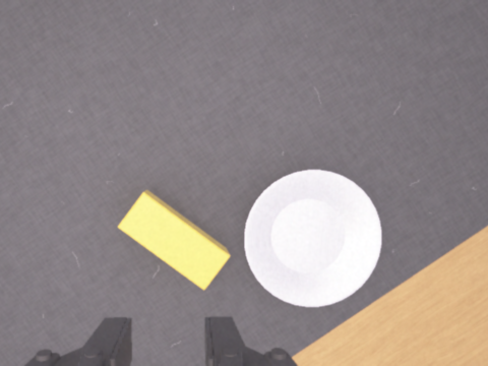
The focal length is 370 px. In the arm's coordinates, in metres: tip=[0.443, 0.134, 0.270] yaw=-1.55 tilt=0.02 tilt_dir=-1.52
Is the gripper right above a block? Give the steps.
Block: pixel (175, 239)
Spot straight below the gripper: (177, 232)
Offset right in the picture ~ -0.002 m
Offset up in the picture ~ -0.007 m
Picture right, in the arm's axes = (cos(yaw), sin(yaw)) = (cos(-1.55), sin(-1.55)) = (0.021, -1.000)
Picture up, in the arm's axes = (-sin(yaw), cos(yaw)) = (1.000, 0.021)
Move = offset right * picture right + offset up * picture up = -0.002 * (0.021, -1.000) + (-0.007) * (1.000, 0.021) = (-0.007, 0.002) m
Goal = tip + move = (0.443, 0.134) + (-0.007, 0.002) = (0.436, 0.136) m
Distance to move = sqrt((-0.007)**2 + 0.002**2) = 0.007 m
Lined up (within 0.02 m)? 0.007 < 0.02, so yes
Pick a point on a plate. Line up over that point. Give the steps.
Plate: pixel (312, 238)
Spot straight below the gripper: (177, 232)
Offset right in the picture ~ 0.154 m
Offset up in the picture ~ -0.015 m
Picture right, in the arm's axes = (cos(yaw), sin(yaw)) = (cos(-1.55), sin(-1.55)) = (0.021, -1.000)
Picture up, in the arm's axes = (-sin(yaw), cos(yaw)) = (1.000, 0.021)
Move = offset right * picture right + offset up * picture up = 0.154 * (0.021, -1.000) + (-0.015) * (1.000, 0.021) = (-0.012, -0.154) m
Goal = tip + move = (0.443, 0.134) + (-0.012, -0.154) = (0.431, -0.020) m
Distance to move = sqrt((-0.012)**2 + (-0.154)**2) = 0.154 m
Already lined up (within 0.02 m)? 0.154 >= 0.02, so no
